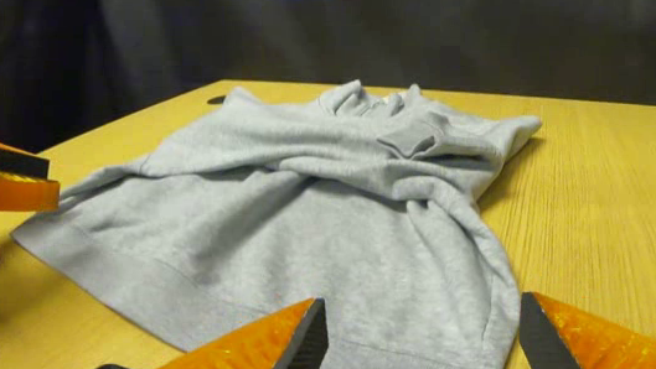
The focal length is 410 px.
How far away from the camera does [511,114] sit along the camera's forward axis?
52.7 centimetres

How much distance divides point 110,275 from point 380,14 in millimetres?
621

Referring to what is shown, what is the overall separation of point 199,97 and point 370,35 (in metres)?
0.375

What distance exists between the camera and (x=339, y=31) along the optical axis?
693mm

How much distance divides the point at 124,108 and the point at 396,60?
0.854 meters

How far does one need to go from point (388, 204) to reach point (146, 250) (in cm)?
20.8

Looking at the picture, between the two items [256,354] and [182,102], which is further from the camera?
[182,102]

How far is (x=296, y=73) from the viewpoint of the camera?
79.0cm

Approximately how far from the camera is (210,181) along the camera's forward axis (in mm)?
393

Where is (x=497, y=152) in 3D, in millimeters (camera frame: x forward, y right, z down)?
(317, 145, -29)

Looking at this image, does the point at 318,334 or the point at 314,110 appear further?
the point at 314,110

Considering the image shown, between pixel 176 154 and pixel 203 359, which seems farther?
pixel 176 154

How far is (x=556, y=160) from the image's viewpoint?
380mm

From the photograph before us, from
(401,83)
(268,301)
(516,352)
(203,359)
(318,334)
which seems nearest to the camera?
(203,359)

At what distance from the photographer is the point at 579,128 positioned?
445 mm

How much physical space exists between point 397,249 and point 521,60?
1.570 ft

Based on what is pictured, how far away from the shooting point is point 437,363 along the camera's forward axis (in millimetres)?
195

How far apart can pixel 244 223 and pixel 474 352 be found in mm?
208

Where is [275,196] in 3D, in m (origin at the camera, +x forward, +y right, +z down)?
(0.358, -0.047, 0.013)

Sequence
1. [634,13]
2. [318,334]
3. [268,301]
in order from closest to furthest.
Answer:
[318,334] → [268,301] → [634,13]

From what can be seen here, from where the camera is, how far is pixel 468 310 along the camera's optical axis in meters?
0.217

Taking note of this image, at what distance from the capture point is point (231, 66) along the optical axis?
865mm

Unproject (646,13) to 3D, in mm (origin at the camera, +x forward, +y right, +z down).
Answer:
(413, 486, -293)
